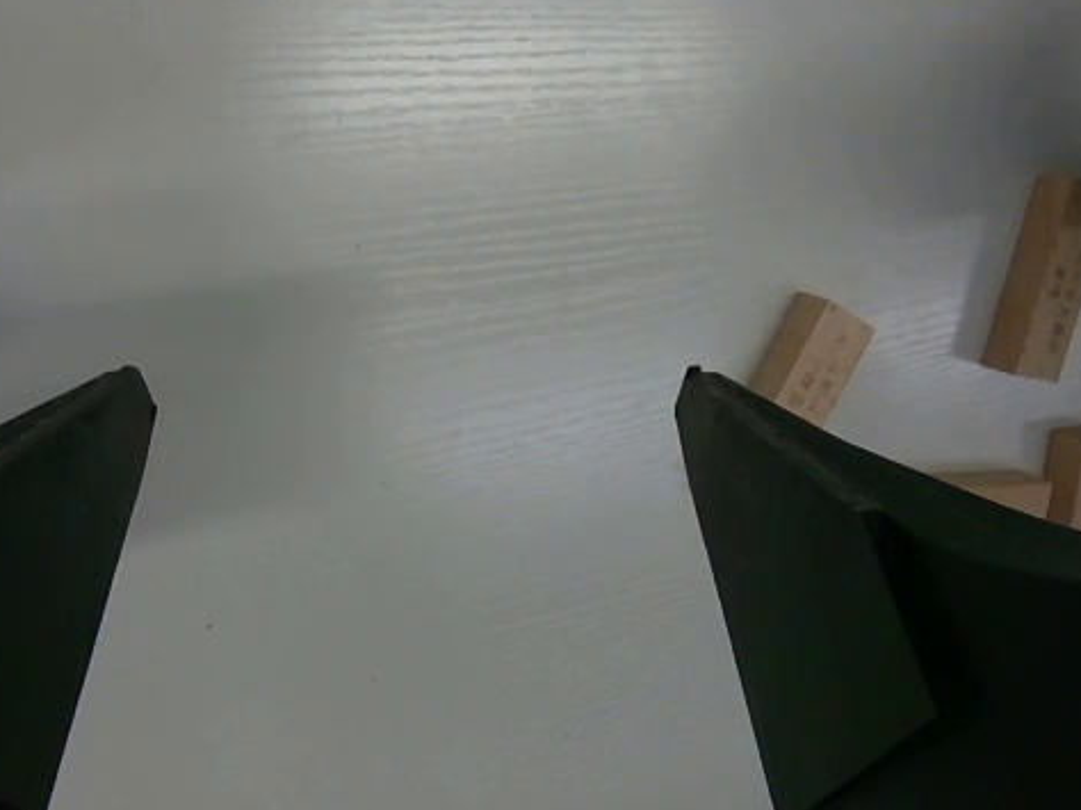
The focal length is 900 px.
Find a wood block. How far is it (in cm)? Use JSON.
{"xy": [1066, 222], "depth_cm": 32.2}
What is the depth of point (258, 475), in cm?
25.5
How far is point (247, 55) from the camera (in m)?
0.23
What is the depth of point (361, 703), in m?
0.28
